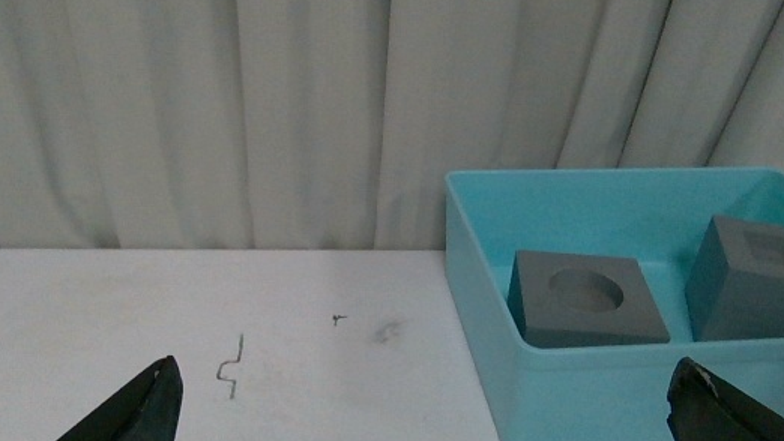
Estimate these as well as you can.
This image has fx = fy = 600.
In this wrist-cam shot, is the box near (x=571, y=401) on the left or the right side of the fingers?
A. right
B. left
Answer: A.
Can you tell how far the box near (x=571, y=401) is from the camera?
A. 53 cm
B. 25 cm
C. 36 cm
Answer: C.
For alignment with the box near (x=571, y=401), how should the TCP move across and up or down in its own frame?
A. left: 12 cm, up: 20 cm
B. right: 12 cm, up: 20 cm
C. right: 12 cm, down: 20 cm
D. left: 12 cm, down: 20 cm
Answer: C.
